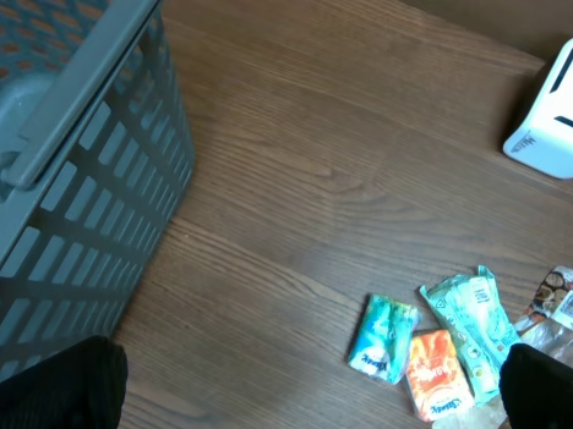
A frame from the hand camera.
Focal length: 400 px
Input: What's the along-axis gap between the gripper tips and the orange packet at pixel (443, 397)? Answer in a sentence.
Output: The gripper's remaining advance to be level with the orange packet at pixel (443, 397) is 7.5 inches.
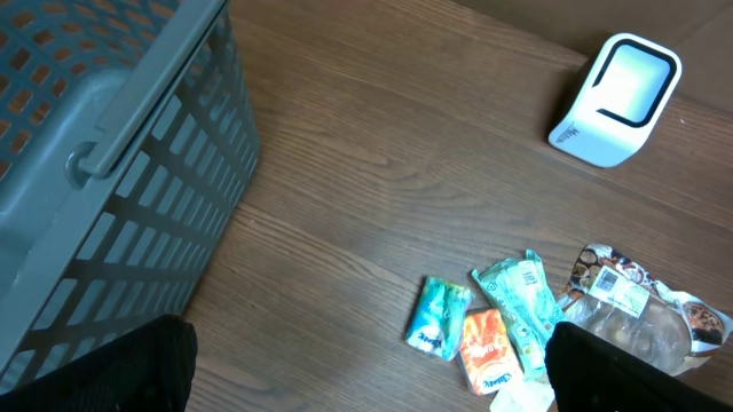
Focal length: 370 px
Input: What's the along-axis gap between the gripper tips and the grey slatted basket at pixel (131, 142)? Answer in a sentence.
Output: The gripper's remaining advance to be level with the grey slatted basket at pixel (131, 142) is 3.4 inches.
